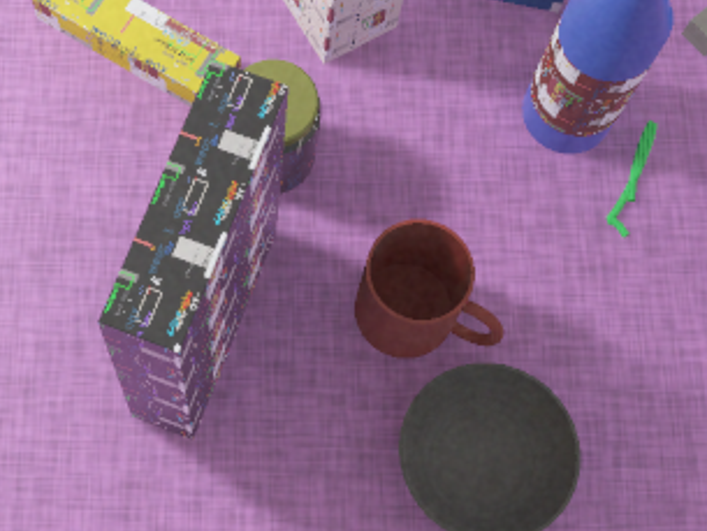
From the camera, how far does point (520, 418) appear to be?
45.93 inches

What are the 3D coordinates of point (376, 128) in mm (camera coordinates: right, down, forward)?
(19, -116, 1238)

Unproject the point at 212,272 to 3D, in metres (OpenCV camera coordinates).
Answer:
(-0.086, 0.004, 0.882)

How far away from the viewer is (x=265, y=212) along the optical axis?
3.479 ft

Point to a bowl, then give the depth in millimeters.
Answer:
[490,453], 1162 millimeters

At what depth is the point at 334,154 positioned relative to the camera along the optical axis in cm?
122.8

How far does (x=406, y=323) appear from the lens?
1.080 metres

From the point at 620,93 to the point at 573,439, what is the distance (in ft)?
0.867

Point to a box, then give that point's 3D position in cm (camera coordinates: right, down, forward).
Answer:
(128,31), at (-18.7, -19.5, 120.2)

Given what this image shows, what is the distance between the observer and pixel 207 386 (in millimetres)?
1106

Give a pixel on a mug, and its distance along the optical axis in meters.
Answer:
(418, 288), 1.196 meters

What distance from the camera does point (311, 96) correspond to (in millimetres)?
1115

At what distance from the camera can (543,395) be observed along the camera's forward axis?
1148mm

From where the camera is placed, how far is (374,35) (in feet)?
4.119
